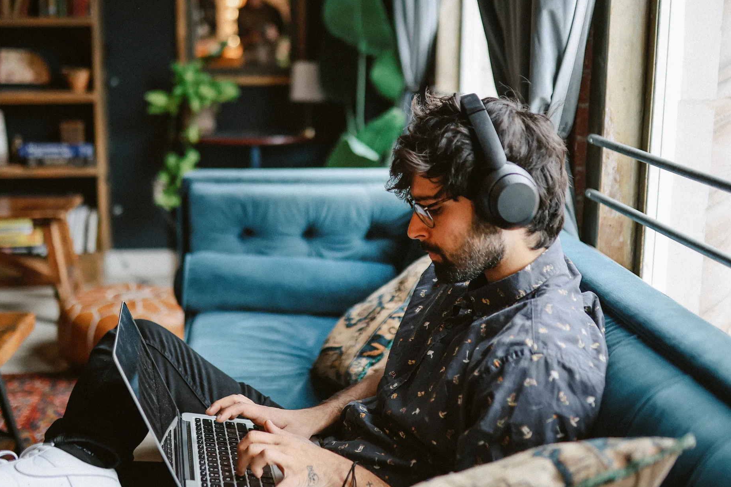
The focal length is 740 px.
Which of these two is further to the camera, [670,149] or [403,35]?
[403,35]

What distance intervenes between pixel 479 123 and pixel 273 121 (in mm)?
3527

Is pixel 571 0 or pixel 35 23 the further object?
pixel 35 23

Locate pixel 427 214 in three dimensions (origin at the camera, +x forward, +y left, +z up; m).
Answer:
(1.20, -0.10, 0.05)

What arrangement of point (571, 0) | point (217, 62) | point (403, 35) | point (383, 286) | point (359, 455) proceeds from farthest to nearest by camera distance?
point (217, 62) → point (403, 35) → point (383, 286) → point (571, 0) → point (359, 455)

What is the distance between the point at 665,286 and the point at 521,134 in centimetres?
82

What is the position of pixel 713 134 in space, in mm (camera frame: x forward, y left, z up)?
(1683, -795, 250)

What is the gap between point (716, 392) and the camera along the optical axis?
95 centimetres

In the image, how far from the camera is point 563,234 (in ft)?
5.80

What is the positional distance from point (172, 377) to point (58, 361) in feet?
5.75

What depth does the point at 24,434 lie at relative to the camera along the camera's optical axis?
91.6 inches

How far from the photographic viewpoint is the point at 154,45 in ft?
14.1

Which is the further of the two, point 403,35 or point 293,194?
point 403,35

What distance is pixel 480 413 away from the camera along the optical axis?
1010 millimetres

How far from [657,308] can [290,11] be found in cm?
363

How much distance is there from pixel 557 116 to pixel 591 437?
93 cm

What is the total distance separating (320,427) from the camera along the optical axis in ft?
4.71

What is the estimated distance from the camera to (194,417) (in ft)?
4.66

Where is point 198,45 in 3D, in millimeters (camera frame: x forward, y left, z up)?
(4573, 1036, 1229)

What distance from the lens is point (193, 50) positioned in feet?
14.2

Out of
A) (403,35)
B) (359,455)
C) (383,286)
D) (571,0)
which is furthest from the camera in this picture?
(403,35)

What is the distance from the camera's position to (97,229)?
4288mm

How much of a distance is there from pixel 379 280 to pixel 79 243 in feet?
8.22
